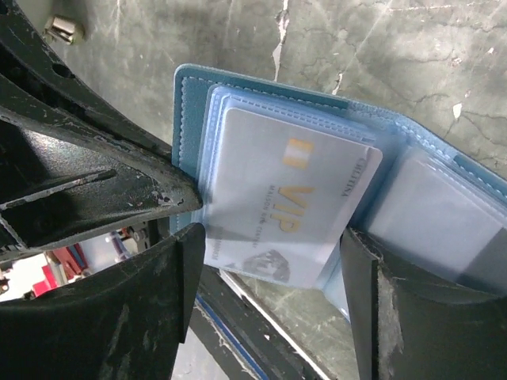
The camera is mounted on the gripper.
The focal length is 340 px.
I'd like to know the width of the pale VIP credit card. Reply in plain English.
Edge to edge, the pale VIP credit card spans 55 millimetres.

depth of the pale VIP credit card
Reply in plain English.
The depth of the pale VIP credit card is 121 millimetres.

